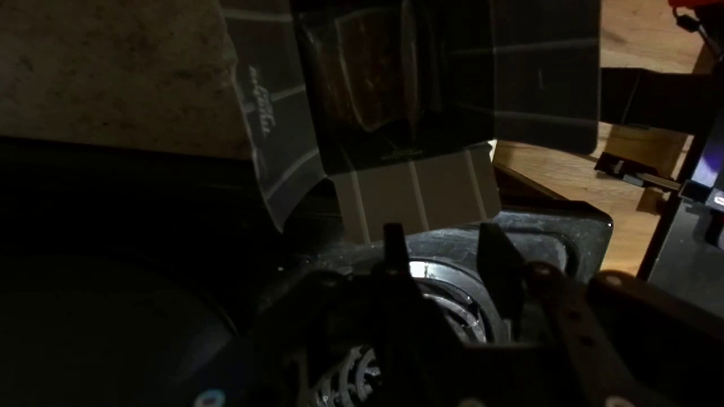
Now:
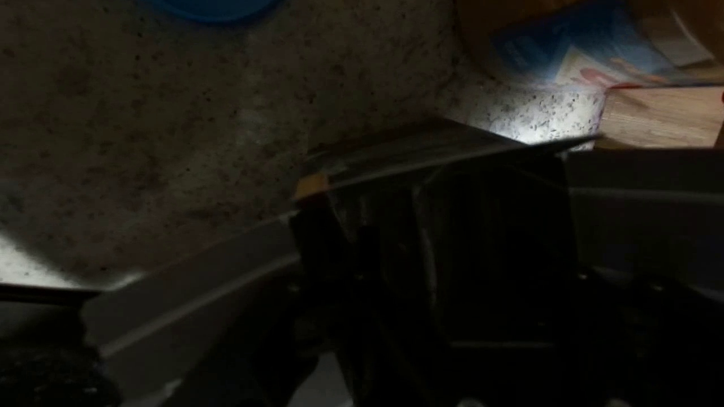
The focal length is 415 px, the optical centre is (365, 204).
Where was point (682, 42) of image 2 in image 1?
out of view
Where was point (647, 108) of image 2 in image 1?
out of view
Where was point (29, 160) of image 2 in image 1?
[34, 23]
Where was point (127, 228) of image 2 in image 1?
[123, 87]
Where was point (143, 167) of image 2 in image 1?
[133, 30]
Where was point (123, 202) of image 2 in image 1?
[118, 62]
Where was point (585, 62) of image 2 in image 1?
out of view
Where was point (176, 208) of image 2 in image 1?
[164, 69]
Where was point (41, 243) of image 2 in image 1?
[50, 100]
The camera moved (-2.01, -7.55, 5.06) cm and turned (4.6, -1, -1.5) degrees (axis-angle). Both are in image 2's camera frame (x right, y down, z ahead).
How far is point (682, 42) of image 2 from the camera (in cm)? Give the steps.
In image 1: out of view, so can't triangulate
Depth by eye ≈ 10.8 cm
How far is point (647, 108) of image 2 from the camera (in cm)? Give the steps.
In image 1: out of view, so can't triangulate
Depth by eye ≈ 26.2 cm
